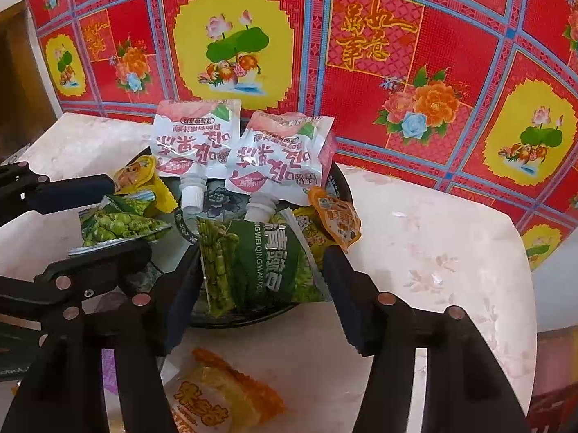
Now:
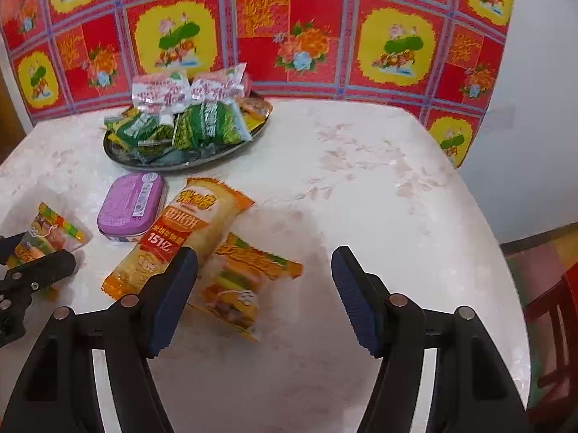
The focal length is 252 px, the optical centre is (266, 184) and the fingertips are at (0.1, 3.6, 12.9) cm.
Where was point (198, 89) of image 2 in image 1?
[250, 150]
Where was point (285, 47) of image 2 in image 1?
[396, 99]
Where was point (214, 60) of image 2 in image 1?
[286, 93]
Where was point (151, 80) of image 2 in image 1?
[184, 115]
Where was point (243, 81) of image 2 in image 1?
[323, 153]
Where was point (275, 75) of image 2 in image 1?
[370, 134]
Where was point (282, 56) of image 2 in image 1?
[388, 111]
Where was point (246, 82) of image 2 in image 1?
[328, 151]
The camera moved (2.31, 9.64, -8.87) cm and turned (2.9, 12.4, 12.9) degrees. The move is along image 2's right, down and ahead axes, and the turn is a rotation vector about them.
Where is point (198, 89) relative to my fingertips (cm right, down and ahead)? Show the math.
Match in image 1: (250, 150)
Lens distortion: too large to triangulate
Depth ≈ 25.4 cm
Right of the camera ≈ -7.4 cm
Down from the camera ≈ -10.4 cm
From the fingertips = (right, down, depth) - fingertips = (-7.4, -10.4, 25.4) - (0.1, 3.6, 12.9) = (-7.5, -14.0, 12.5) cm
Between the fingers? no
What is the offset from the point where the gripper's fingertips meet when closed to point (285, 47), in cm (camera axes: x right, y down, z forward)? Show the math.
Match in image 1: (396, 99)
Lens distortion: too large to triangulate
Depth ≈ 27.9 cm
Right of the camera ≈ 2.4 cm
Down from the camera ≈ -17.0 cm
From the fingertips = (right, down, depth) - fingertips = (2.4, -17.0, 27.9) - (0.1, 3.6, 12.9) = (2.3, -20.6, 15.0) cm
Between the fingers? no
